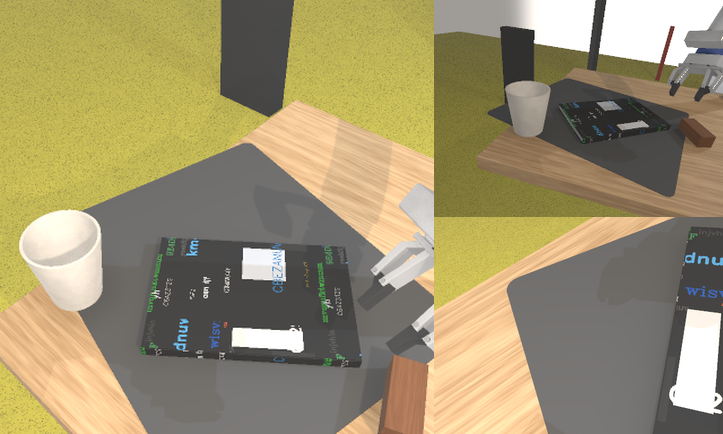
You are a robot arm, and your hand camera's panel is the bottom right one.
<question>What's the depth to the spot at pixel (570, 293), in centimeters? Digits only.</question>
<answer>25.4</answer>
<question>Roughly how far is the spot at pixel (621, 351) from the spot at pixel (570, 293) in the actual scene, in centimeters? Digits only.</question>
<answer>7.1</answer>
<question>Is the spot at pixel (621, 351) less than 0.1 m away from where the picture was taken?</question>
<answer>no</answer>
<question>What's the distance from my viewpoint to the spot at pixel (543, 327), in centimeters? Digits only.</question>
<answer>23.8</answer>
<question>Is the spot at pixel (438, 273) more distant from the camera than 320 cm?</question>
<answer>no</answer>
